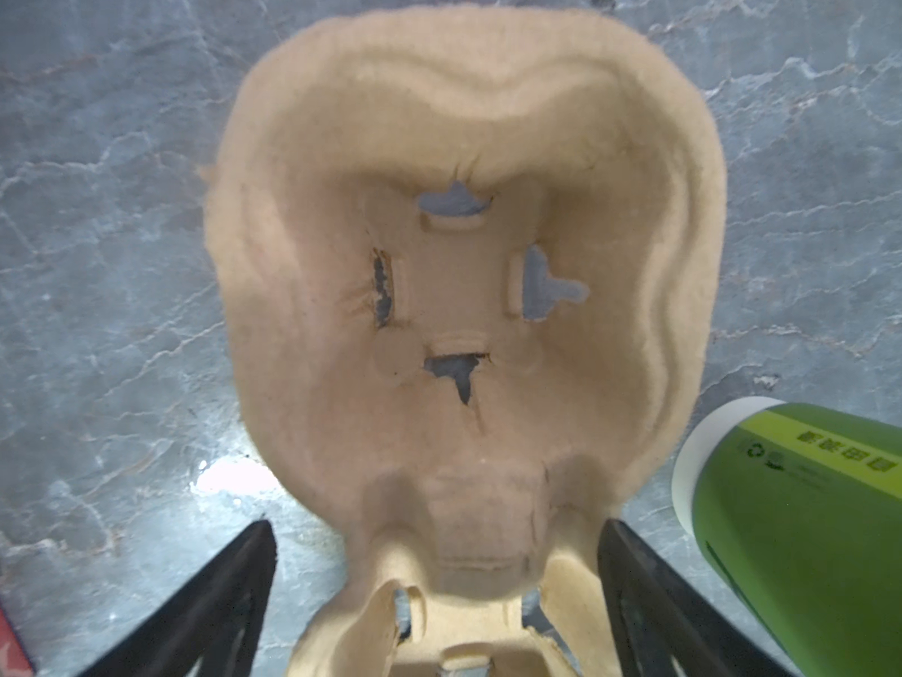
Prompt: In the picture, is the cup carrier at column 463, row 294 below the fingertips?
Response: no

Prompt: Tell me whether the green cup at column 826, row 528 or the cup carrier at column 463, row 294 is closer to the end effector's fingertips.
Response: the cup carrier

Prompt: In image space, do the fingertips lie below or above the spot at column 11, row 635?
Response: above

